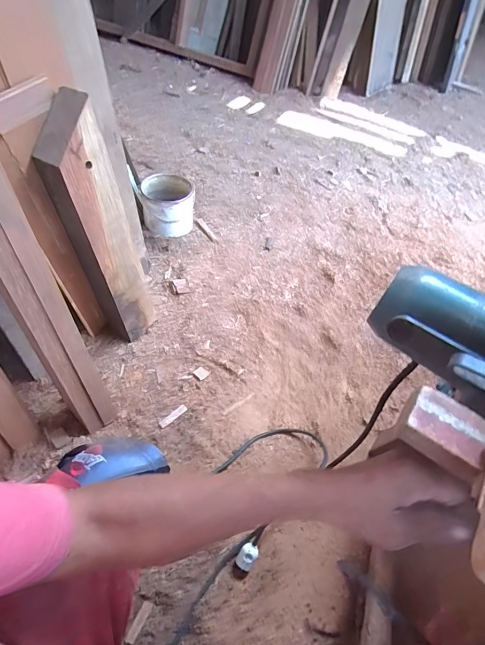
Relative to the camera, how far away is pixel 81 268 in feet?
2.93

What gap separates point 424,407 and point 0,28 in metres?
0.94

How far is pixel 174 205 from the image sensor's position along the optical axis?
1.29 m

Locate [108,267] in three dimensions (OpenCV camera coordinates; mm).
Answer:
(-309, -125, 873)

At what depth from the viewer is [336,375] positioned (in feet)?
3.51

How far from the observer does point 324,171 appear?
6.380ft

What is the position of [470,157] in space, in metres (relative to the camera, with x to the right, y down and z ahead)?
(1.269, -0.918, 2.240)

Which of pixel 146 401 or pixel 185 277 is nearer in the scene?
pixel 146 401

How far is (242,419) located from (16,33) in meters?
0.94

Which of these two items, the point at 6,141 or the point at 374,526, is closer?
the point at 374,526

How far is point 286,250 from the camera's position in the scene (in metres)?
1.48

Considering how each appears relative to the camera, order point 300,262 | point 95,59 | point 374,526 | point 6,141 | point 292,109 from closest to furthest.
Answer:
point 374,526 < point 6,141 < point 95,59 < point 300,262 < point 292,109

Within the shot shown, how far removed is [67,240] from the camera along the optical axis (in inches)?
33.11

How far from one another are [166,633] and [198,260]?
1053 mm

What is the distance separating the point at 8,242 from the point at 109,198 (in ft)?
1.02

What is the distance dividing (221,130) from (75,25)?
63.90 inches

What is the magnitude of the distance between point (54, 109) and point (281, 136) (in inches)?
66.83

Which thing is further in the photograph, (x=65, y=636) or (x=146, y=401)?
(x=146, y=401)

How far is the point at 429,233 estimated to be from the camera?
5.333 feet

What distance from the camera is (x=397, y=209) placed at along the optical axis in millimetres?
1774

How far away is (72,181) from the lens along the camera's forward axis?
0.73m

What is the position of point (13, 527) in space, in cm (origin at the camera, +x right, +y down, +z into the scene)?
(-16.6, 14.9, 26.2)

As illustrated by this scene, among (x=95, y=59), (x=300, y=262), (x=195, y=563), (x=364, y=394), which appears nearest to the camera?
(x=195, y=563)
